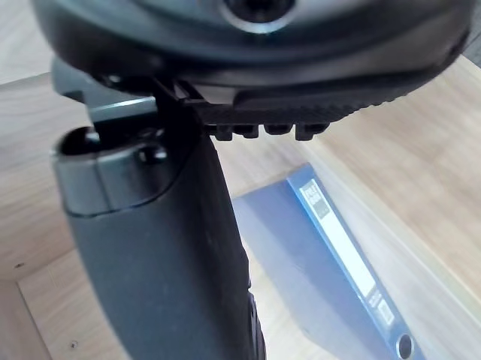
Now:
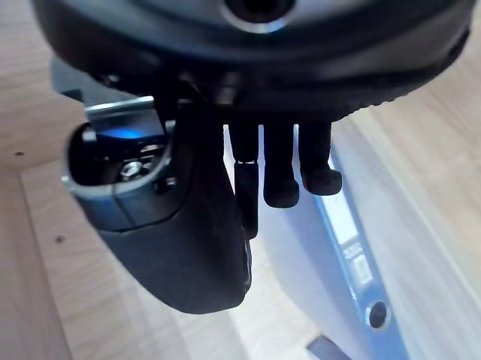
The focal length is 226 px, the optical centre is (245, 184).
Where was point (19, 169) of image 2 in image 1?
[18, 280]
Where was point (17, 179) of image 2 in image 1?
[19, 292]
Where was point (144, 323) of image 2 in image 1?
out of view
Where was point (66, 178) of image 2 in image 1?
on the gripper
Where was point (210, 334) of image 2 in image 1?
out of view
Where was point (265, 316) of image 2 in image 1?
out of view
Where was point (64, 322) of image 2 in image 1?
out of view
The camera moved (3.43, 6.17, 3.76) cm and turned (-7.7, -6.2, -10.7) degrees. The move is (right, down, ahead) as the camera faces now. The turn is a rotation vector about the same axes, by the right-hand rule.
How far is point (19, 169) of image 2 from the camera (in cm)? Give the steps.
Match in image 1: (18, 280)
Lens distortion: too large to triangulate
Estimated depth ≈ 36.6 cm
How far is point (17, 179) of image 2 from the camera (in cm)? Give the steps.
Match in image 1: (19, 292)
Lens distortion: too large to triangulate
Estimated depth ≈ 35.6 cm
